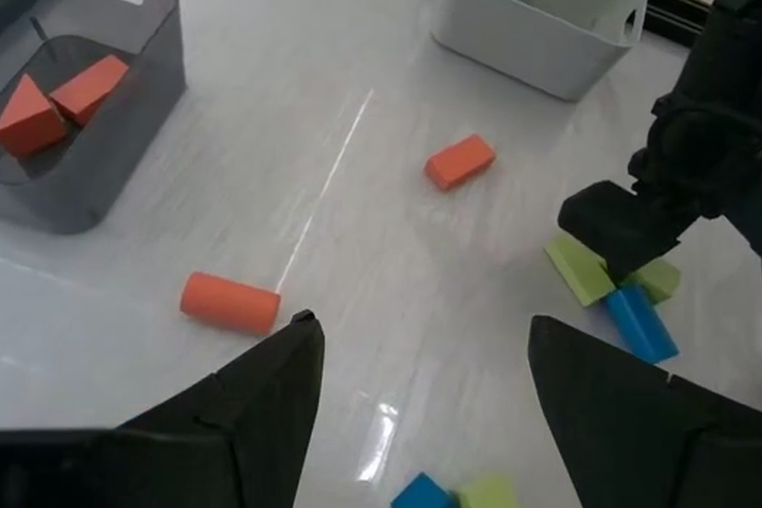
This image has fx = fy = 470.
### If a robot mixed up left and right and fetched what it thought was the right one of the orange block at <458, 160> and the orange cylinder at <227, 302> in this image, which would it bring, the orange cylinder at <227, 302> or the orange block at <458, 160>?
A: the orange cylinder B: the orange block
A

### If the photo were rotated a quarter turn clockwise, would the orange cylinder at <227, 302> end up nearer the bottom or top?
A: bottom B: top
B

### After turning the picture upside down, would the orange block at <458, 160> end up nearer the bottom edge than the orange cylinder at <227, 302>?
A: no B: yes
B

